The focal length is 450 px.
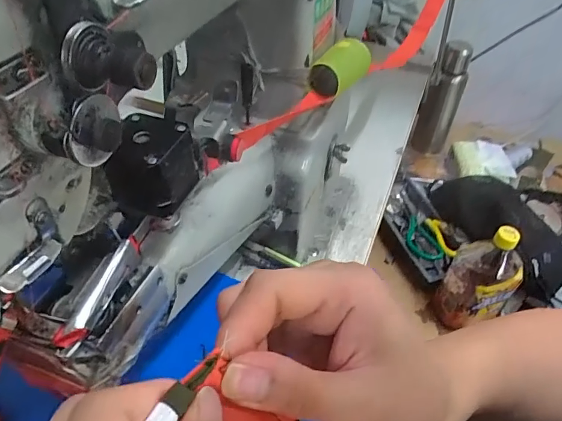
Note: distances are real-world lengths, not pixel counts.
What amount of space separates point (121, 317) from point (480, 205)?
0.79 metres

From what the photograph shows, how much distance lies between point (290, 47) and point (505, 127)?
3.596 ft

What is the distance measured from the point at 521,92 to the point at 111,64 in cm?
151.1

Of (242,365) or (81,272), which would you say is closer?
(242,365)

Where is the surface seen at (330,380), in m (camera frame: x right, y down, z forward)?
(0.020, 0.068, 0.178)

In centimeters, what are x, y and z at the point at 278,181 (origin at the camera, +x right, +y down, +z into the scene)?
(-0.3, -2.8, 43.3)

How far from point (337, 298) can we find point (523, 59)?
140.5 cm

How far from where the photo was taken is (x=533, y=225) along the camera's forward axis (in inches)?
34.38

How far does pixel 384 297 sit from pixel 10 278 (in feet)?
0.52

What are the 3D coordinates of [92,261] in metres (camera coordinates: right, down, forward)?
(-0.126, 0.034, 0.298)

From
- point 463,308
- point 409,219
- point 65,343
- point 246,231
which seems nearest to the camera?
point 65,343

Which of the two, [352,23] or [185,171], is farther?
[352,23]

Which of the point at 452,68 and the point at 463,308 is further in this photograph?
the point at 452,68

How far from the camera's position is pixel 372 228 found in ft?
1.93

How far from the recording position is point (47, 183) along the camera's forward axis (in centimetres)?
19.6

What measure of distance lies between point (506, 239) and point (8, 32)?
66.4cm

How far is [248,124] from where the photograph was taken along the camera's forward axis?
42.6 cm

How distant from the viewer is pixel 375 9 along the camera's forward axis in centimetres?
134.1

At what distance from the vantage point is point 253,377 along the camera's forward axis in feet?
0.56

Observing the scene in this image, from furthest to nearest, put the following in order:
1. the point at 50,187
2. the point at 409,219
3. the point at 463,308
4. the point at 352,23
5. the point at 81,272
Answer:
the point at 352,23, the point at 409,219, the point at 463,308, the point at 81,272, the point at 50,187

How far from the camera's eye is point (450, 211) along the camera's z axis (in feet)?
2.88

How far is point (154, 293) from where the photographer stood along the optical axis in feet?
1.00

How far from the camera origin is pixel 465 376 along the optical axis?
0.24m
